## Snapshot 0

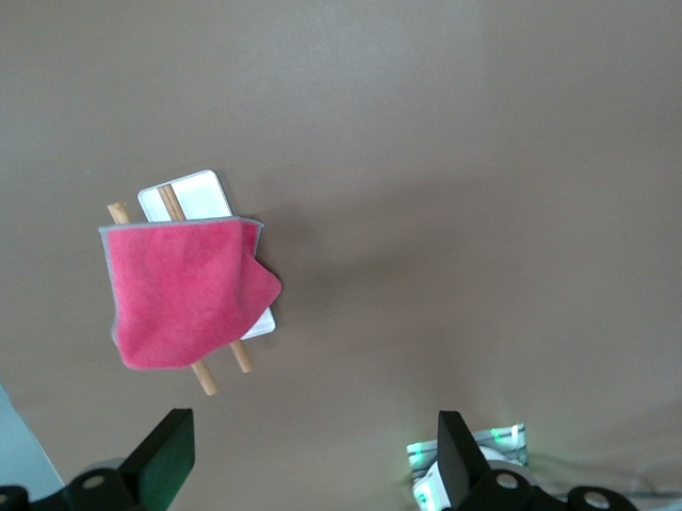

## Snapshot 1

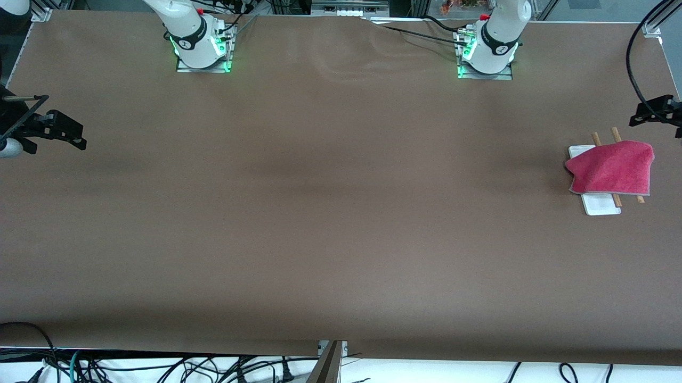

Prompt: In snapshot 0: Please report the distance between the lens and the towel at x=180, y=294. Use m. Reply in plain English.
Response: Its depth is about 0.443 metres.

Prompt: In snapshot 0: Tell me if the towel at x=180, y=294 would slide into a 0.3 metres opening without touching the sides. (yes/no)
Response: yes

